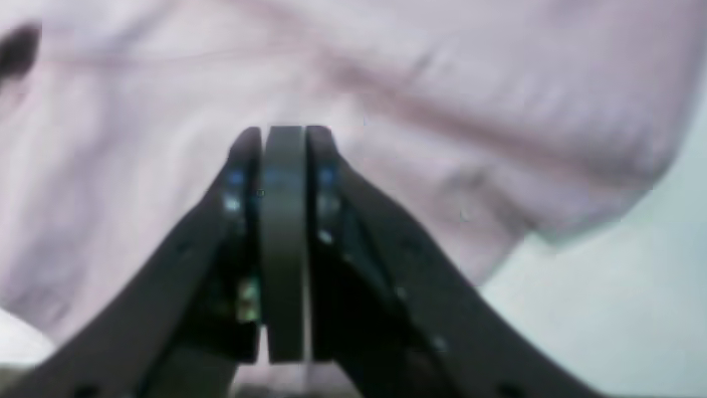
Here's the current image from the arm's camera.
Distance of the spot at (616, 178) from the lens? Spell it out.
Seventeen centimetres.
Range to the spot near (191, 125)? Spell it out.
Twenty-two centimetres.
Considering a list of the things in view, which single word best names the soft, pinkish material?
Fabric
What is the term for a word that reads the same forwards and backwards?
Such a word is called a palindrome.
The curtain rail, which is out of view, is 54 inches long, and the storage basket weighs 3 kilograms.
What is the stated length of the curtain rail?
54 inches
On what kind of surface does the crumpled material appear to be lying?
It appears to be lying on a pale, smooth surface.
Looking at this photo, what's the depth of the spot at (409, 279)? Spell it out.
Eight centimetres.
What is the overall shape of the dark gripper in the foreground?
The dark gripper is roughly triangular, narrowing towards a blunt tip at the top.
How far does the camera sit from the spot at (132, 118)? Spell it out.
Twenty-two centimetres.
